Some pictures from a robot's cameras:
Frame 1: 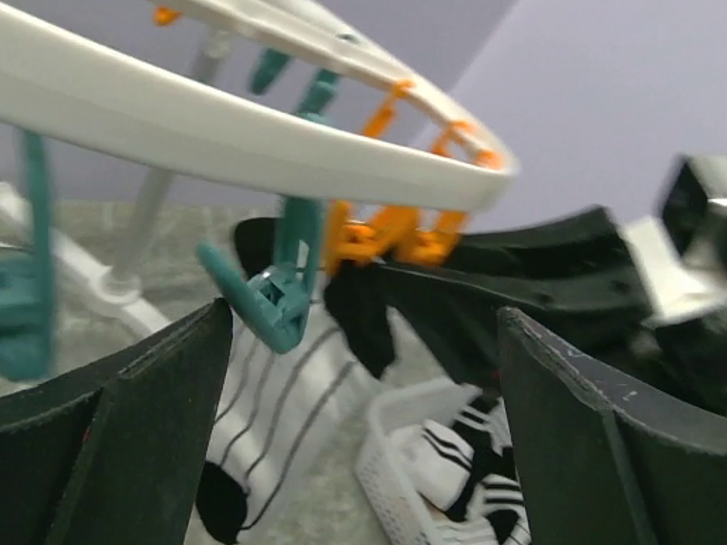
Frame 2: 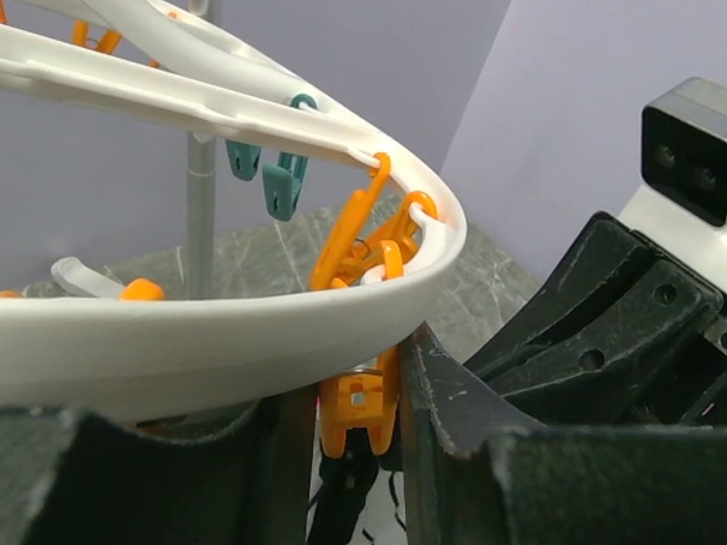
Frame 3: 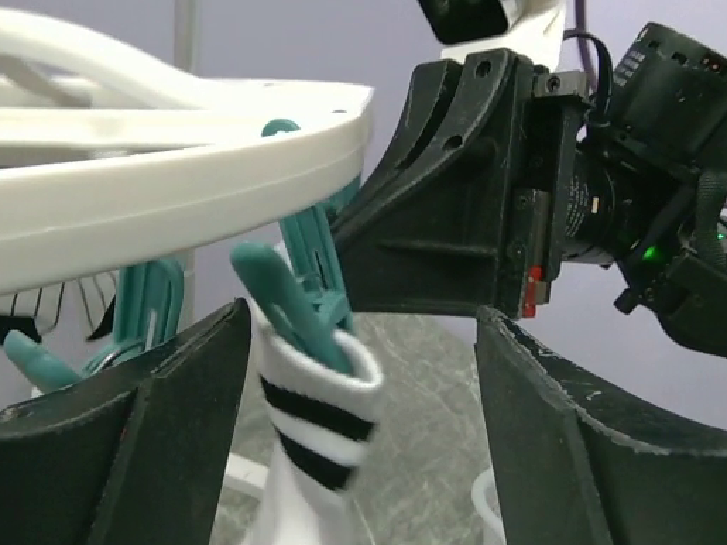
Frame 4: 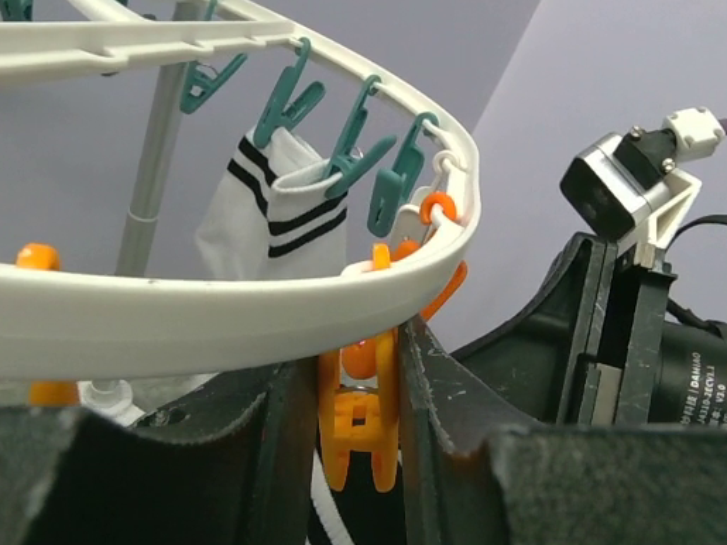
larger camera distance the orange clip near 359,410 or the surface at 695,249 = The surface at 695,249.
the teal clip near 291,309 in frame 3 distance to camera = 0.144 m.
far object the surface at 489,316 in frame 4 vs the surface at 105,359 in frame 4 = The surface at 489,316 in frame 4.
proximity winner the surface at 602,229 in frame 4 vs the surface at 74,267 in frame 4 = The surface at 602,229 in frame 4.
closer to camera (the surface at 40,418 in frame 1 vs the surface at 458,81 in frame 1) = The surface at 40,418 in frame 1.
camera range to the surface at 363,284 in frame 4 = 0.113 m.
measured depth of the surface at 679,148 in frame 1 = 0.723 m.
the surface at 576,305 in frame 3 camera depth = 0.843 m.
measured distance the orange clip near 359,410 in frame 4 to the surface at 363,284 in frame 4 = 0.041 m.
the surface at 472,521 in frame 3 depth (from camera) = 0.653 m.
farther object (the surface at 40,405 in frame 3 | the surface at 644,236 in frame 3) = The surface at 644,236 in frame 3.
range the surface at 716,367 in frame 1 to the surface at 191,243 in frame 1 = 0.691 m.
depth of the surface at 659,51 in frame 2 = 0.672 m.
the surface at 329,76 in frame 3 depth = 0.745 m.
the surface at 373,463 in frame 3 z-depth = 0.703 m.
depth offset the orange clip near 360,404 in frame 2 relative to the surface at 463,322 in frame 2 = -0.654 m.
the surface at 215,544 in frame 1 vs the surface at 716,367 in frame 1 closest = The surface at 716,367 in frame 1.
